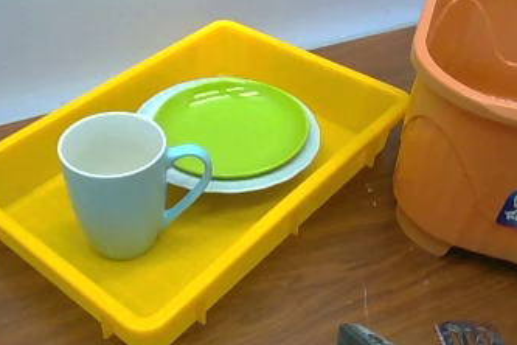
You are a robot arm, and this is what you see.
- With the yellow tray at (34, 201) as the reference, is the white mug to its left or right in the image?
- right
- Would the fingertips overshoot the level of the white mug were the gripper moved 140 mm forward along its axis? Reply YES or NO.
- NO
